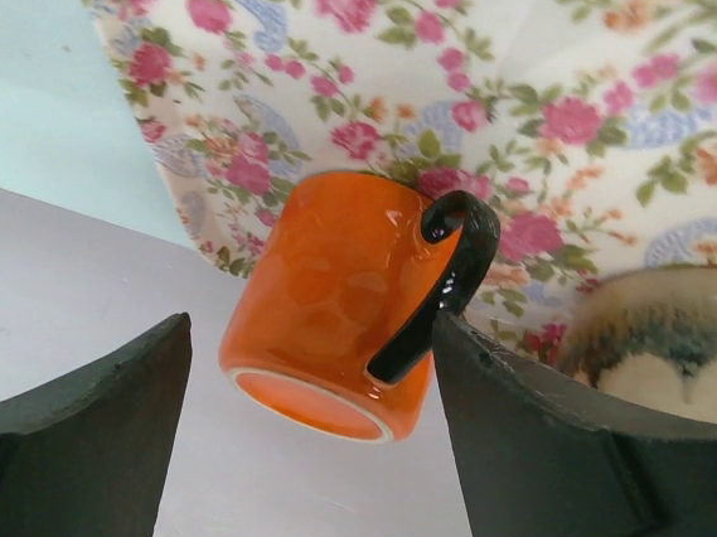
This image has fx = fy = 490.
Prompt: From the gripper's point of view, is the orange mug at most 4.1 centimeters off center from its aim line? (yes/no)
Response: Yes.

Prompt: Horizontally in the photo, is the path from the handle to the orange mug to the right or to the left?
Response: Left.

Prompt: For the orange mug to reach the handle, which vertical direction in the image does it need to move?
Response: Up.

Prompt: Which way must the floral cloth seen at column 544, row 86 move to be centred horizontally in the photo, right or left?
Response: Left.

